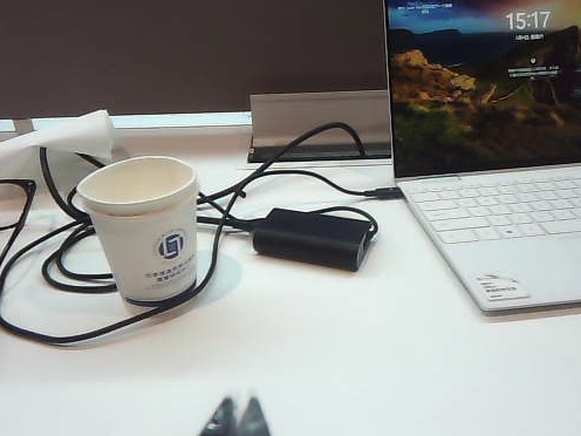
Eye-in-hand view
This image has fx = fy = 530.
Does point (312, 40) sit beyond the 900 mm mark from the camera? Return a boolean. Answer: False
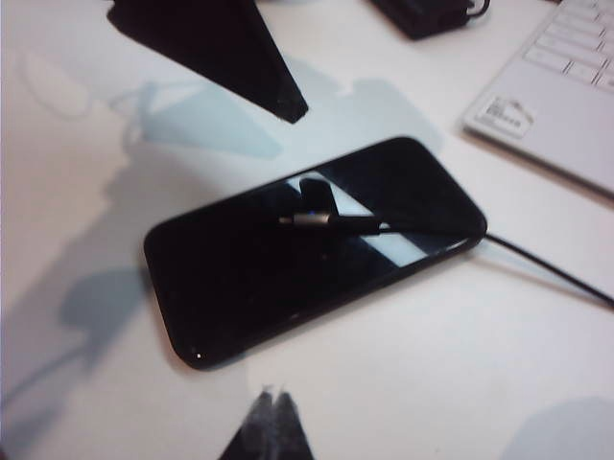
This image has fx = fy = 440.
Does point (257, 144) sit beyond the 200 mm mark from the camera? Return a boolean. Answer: True
